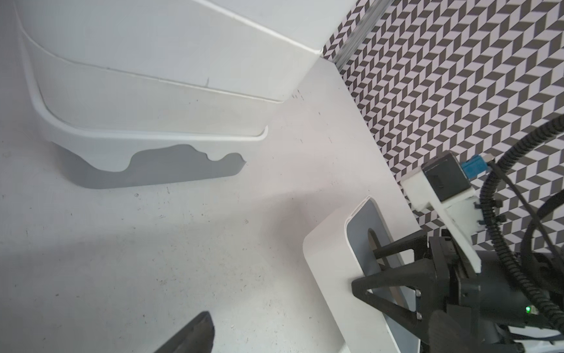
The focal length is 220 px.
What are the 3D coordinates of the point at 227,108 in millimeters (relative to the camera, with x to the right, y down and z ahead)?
(-50, -59, 220)

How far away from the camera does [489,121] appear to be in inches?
19.97

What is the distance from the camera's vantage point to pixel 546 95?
0.430 metres

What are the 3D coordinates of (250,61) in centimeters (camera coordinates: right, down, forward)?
(-2.3, -8.4, 18.1)

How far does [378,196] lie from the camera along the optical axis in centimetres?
56.3

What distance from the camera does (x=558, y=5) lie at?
0.414 m

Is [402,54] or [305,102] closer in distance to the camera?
[305,102]

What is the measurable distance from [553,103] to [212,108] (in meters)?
0.701

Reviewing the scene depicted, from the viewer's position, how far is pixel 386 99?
2.326 feet

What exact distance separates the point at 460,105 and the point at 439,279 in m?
0.597

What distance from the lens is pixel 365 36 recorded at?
2.438ft

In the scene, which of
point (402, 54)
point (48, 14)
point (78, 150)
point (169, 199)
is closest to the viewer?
point (48, 14)

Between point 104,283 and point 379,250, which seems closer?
point 104,283

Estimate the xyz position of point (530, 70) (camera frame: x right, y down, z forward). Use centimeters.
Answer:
(56.9, -23.0, 44.7)

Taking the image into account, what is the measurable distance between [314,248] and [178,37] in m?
0.211

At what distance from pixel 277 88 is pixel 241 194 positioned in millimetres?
170

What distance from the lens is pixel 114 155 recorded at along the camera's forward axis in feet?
0.694

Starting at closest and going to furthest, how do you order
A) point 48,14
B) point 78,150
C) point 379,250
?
point 48,14 → point 78,150 → point 379,250

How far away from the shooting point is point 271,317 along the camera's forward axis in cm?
26.9

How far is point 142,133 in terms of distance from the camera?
210 millimetres

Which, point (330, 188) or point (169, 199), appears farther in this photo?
point (330, 188)

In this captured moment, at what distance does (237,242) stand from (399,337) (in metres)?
0.218

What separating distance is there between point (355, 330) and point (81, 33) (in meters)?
0.319
